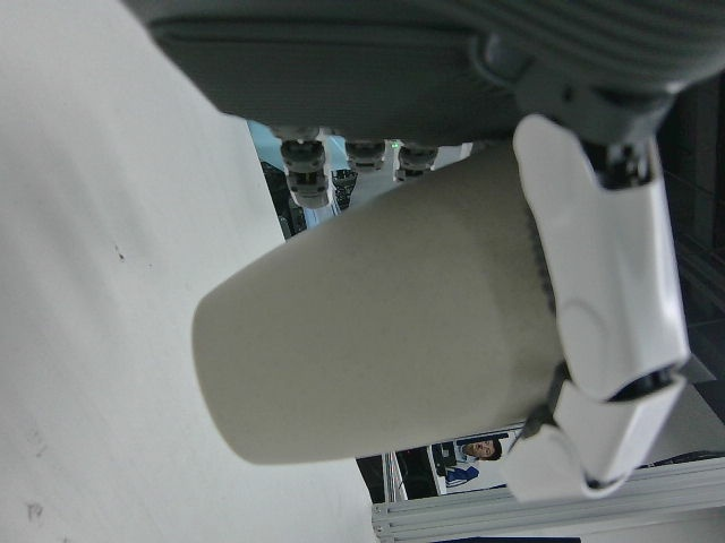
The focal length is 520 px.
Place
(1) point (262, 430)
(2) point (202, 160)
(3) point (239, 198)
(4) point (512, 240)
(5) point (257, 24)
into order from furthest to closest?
(3) point (239, 198), (2) point (202, 160), (1) point (262, 430), (4) point (512, 240), (5) point (257, 24)

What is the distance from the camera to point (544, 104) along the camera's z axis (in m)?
0.074

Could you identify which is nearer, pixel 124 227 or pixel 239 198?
pixel 124 227

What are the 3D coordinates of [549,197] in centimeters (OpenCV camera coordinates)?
(2.8, -1.1, 8.0)

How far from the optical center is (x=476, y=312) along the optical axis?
0.105 meters

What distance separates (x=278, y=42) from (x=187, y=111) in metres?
0.385

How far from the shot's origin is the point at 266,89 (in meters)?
0.085

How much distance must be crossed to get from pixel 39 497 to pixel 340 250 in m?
0.188

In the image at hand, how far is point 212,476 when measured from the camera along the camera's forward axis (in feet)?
1.159

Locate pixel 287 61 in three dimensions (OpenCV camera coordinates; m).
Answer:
(-0.012, -0.031, 0.078)

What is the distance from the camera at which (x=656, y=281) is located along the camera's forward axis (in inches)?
2.95

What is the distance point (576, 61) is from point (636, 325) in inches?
1.51

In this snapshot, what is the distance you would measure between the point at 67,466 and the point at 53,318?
0.067m

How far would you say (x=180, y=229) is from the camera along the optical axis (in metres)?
0.376

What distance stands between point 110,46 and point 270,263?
278mm

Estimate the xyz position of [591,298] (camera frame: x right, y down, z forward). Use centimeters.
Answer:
(3.4, 0.4, 7.9)

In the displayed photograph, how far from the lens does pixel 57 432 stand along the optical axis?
0.756 ft

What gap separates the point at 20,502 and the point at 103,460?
0.164 feet

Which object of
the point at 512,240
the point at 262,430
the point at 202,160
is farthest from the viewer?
the point at 202,160

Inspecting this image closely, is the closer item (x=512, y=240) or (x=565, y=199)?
(x=565, y=199)

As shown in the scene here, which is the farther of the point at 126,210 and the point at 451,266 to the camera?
the point at 126,210

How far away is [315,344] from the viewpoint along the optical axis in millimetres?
117

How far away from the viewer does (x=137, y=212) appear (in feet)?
1.071
